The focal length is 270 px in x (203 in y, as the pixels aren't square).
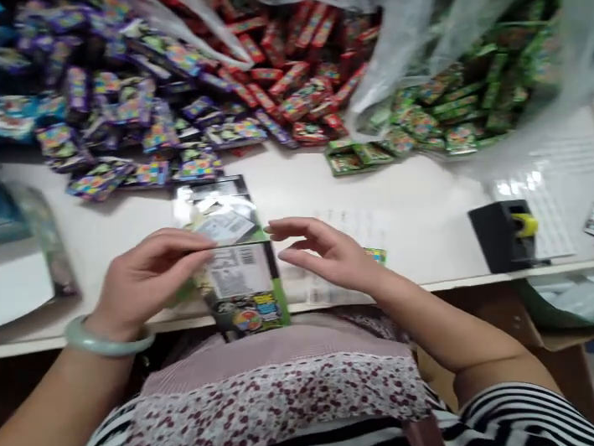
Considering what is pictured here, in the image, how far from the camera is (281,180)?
17.20 inches

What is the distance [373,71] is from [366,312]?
439 mm

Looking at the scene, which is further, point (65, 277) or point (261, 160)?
point (261, 160)

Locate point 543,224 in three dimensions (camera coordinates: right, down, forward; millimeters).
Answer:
(457, 5, 462)

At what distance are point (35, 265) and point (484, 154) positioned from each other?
677 mm

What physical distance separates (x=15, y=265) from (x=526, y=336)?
854 millimetres

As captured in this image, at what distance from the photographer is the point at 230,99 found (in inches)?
17.50

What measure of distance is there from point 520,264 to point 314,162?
393mm

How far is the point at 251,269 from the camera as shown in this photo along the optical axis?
0.282 metres

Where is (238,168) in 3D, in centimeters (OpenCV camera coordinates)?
(-9.0, -11.3, 44.1)

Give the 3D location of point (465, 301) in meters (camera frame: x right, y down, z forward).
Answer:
(0.458, 0.281, 0.687)

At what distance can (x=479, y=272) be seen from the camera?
42.9 cm

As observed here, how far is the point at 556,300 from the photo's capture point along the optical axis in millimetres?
522

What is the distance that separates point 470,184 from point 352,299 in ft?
1.187

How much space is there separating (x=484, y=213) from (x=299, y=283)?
353 millimetres

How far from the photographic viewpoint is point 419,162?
48.4 centimetres

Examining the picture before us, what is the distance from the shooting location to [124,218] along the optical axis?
0.399 meters

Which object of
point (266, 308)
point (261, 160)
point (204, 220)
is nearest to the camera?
point (266, 308)

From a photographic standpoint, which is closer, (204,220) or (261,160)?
(204,220)

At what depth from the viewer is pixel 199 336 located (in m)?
0.421

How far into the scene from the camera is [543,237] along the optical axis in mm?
457

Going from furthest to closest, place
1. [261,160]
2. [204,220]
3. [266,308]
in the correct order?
1. [261,160]
2. [204,220]
3. [266,308]
